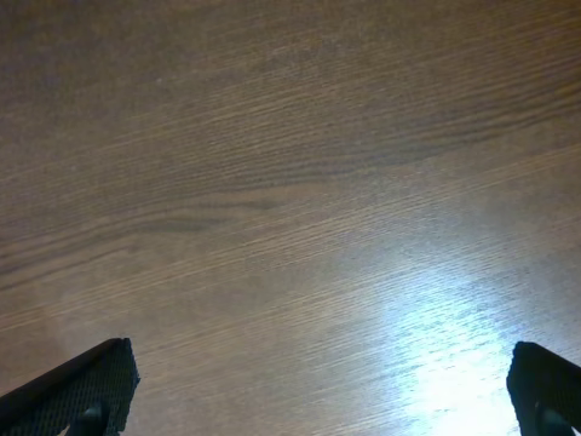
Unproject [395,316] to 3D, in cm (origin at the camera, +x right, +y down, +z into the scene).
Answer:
(7.8, 7.3, 28.6)

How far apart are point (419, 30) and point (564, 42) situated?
4.15 inches

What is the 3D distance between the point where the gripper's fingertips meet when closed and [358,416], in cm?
23.9

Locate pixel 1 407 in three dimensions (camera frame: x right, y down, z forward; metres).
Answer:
(-0.045, 0.030, 0.065)

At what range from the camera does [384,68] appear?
25.7 centimetres

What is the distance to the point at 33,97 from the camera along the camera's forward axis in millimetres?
254

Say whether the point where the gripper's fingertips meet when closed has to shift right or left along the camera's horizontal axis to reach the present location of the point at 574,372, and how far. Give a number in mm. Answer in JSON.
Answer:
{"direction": "right", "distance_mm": 47}

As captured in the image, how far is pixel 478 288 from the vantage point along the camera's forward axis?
0.285 metres

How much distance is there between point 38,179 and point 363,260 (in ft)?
0.727

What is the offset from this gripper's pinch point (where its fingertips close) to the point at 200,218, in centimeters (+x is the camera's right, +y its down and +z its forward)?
(-6.7, -3.4, 17.5)

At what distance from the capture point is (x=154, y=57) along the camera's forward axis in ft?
0.828

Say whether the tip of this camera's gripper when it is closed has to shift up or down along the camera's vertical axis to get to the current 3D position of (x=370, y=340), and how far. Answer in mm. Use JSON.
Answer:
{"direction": "down", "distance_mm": 57}

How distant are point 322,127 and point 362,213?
6.5 centimetres

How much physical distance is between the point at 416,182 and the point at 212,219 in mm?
144

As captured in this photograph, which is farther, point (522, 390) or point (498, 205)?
point (498, 205)

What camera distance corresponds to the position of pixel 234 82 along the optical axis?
0.256 m

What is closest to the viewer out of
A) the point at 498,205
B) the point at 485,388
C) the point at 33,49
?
the point at 33,49

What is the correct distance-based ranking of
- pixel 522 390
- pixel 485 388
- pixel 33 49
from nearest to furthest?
pixel 522 390
pixel 33 49
pixel 485 388

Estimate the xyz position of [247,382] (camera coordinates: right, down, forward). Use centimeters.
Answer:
(-3.1, 12.0, 29.0)

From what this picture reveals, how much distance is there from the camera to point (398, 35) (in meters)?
0.254

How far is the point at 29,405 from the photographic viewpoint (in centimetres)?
6.6

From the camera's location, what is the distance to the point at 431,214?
0.274 m

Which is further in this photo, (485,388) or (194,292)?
(485,388)

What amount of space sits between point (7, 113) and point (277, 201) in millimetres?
176

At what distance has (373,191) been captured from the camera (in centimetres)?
27.0

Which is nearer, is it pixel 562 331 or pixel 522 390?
pixel 522 390
